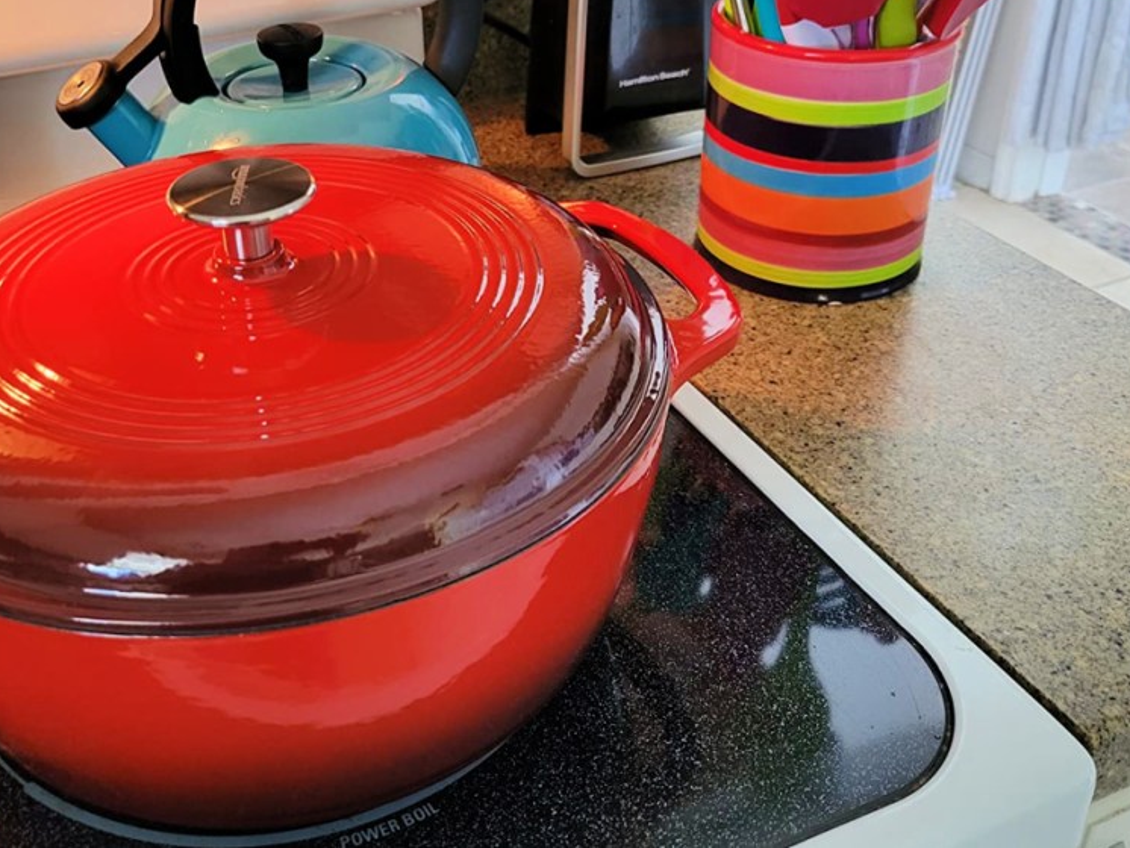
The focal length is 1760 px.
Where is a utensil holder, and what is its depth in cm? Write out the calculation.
Pixel: (820, 164)
Edge pixels: (788, 297), (847, 53)
Size in the image = √((847 − 788)² + (297 − 53)²) = 251 px
True size ≈ 13.2 cm
Depth = focal length × true size / size in the image = 1760 × 13.2 / 251 = 92.6 cm
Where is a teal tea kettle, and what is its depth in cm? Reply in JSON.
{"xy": [294, 53], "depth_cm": 87.1}
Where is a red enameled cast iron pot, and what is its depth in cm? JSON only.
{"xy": [246, 471], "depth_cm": 60.0}
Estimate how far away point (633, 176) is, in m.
1.113
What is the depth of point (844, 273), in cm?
94.6
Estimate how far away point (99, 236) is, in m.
0.706
